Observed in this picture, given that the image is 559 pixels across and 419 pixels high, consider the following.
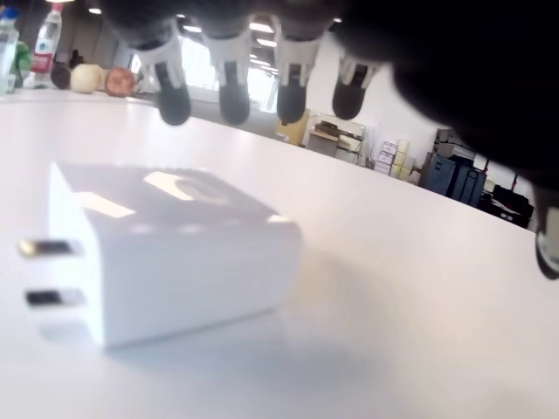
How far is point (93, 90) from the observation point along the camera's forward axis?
0.674m

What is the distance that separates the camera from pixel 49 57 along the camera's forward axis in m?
0.679

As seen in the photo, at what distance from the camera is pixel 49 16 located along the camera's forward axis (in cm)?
64.1

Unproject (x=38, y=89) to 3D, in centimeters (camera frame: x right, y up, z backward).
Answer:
(-52.2, 26.3, -61.2)

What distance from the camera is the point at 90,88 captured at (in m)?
0.663

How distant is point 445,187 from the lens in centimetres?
457.7

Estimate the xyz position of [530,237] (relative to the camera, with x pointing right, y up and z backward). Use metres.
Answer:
(0.416, -0.047, -0.476)

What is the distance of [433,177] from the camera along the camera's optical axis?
465.1cm

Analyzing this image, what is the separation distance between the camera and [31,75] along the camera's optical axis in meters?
0.641

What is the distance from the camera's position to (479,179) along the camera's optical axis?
4.303 meters
